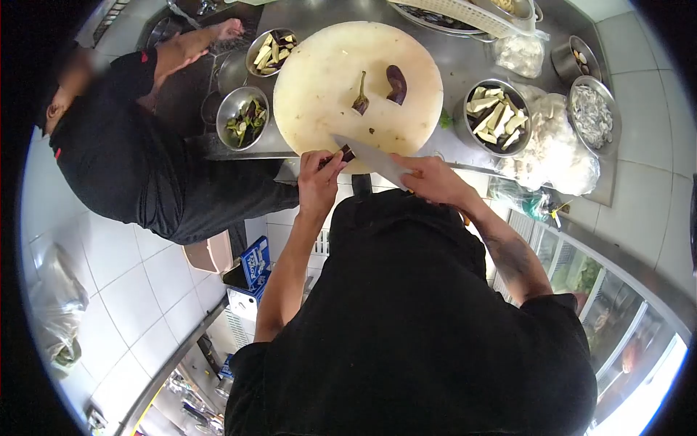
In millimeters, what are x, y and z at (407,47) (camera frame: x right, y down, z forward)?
(88, -377, 364)

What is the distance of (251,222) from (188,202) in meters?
0.750

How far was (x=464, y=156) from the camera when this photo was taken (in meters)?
0.519

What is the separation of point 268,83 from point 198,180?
34.4 centimetres

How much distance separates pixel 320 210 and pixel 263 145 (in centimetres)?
37.4

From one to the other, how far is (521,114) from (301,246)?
534mm

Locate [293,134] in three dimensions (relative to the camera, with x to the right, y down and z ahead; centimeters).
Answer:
(-15.3, -18.7, 42.7)

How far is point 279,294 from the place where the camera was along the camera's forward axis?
0.360 m

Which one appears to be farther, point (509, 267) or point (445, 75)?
point (445, 75)

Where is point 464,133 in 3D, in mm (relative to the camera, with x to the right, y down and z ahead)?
(249, -228, 498)

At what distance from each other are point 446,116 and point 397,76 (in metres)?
0.186

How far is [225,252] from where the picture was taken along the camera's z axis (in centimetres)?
94.3

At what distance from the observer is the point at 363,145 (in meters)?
0.433

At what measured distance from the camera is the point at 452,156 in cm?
52.1

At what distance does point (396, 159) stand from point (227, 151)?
50.2cm

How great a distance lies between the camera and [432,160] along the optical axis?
0.355 metres

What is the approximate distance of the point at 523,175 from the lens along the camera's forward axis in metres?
0.471

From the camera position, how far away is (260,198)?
846mm

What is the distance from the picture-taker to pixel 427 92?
391 millimetres
